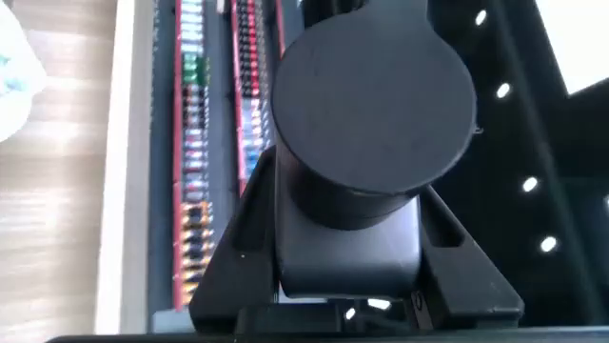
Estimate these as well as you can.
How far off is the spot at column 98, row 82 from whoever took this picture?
Roughly 63.5 cm.

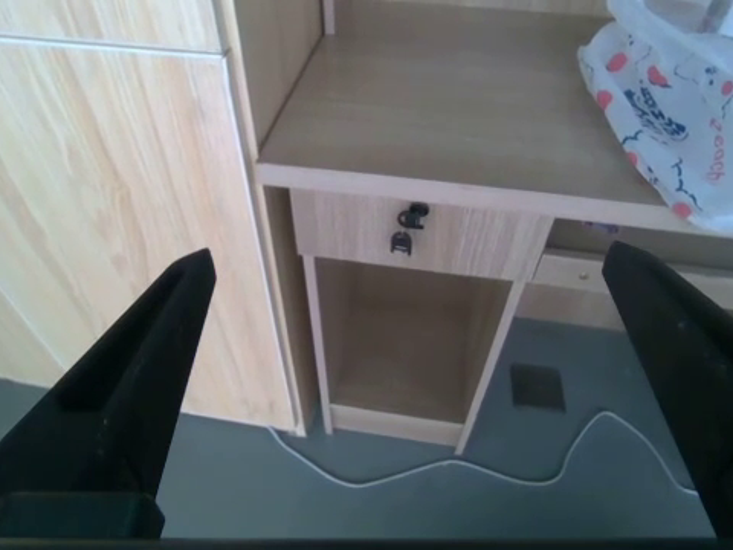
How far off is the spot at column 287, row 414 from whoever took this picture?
Roughly 94.9 cm.

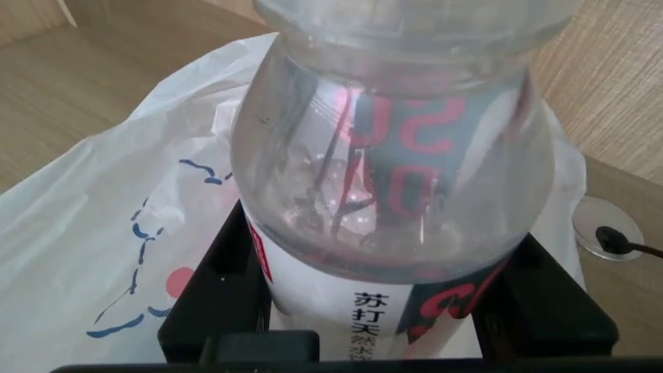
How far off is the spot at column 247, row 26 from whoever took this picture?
Roughly 41.0 cm.

